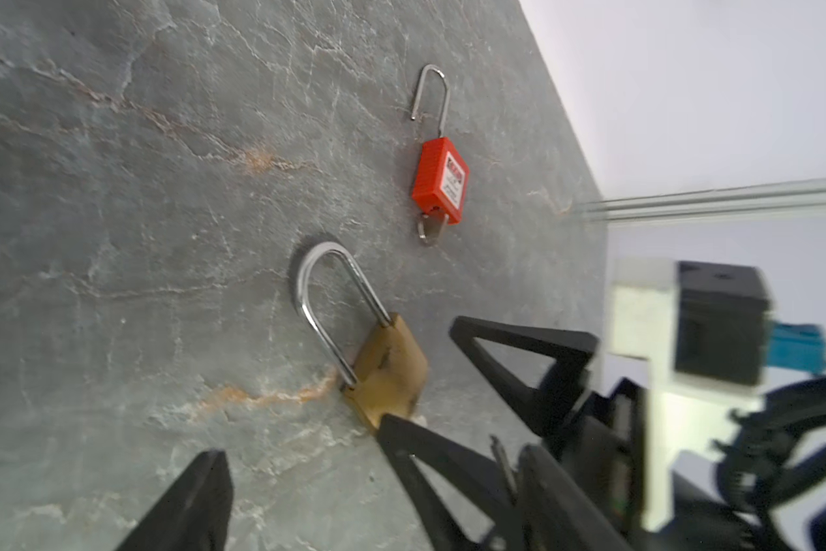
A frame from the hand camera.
Out of the red padlock at (x=439, y=192) and the steel shackle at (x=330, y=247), the one positioned closer to the gripper's fingertips is the steel shackle.
Compared with the brass padlock at (x=382, y=386), the jaws are further to the left in the image.
Toward the steel shackle, the brass padlock at (x=382, y=386) must move in the image in this vertical direction: up.
